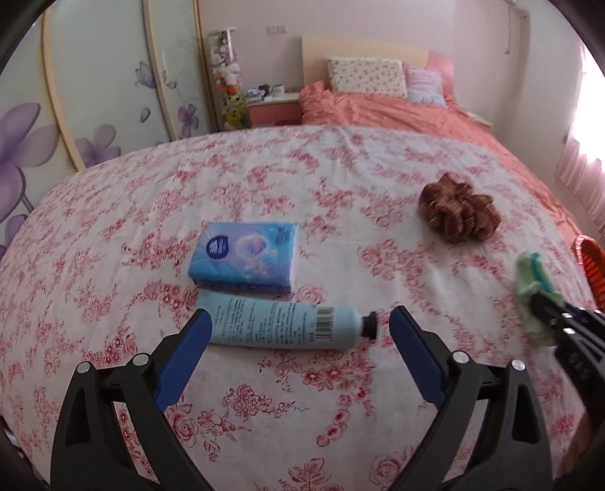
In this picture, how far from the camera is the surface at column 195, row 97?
roughly 150.6 cm
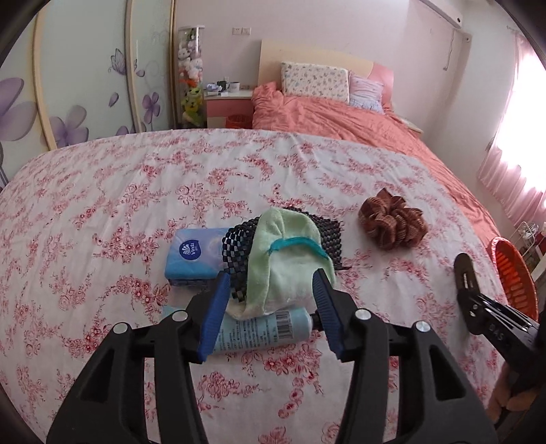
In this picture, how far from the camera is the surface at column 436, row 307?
roughly 15.6 cm
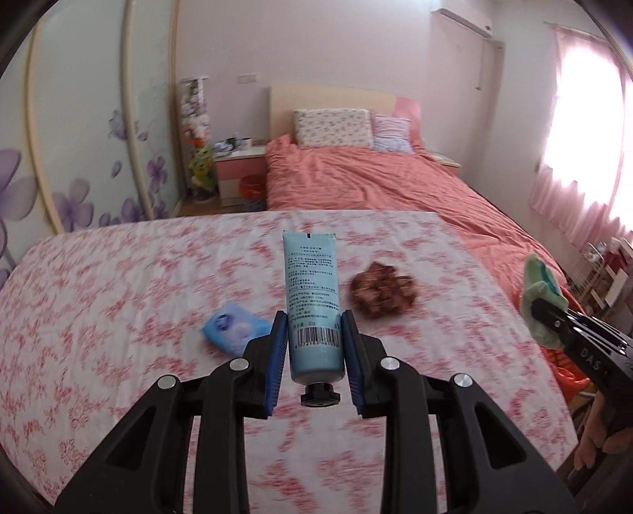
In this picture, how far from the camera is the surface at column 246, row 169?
roughly 183.0 cm
